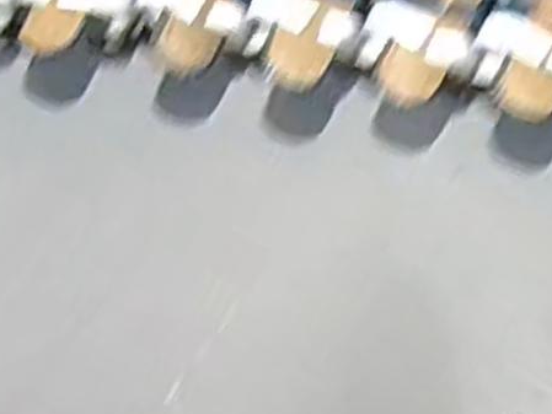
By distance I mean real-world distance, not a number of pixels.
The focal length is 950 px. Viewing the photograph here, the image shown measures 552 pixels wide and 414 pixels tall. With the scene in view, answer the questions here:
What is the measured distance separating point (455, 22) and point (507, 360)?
294mm

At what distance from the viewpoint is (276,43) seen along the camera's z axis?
32.53 inches

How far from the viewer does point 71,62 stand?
0.846 m

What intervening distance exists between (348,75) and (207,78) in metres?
0.129

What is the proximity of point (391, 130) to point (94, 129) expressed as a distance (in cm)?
26.7

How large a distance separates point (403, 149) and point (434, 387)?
0.217 m

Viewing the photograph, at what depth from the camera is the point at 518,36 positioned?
0.829m

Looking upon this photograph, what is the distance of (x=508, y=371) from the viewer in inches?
29.77

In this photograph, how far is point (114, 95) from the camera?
0.850 metres

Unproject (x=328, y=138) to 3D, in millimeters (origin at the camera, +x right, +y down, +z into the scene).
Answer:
(47, -62, 855)

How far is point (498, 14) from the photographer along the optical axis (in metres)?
0.840

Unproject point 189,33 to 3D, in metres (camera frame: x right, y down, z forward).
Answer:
(-0.075, -0.152, 0.825)

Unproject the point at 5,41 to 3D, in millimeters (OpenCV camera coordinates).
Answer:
(-243, -149, 842)

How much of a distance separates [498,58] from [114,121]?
1.119ft

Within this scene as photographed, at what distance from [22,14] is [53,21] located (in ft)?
0.091

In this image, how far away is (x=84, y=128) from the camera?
85.6 centimetres

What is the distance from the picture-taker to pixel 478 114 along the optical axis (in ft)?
2.805

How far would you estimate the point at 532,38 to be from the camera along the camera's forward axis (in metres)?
0.827
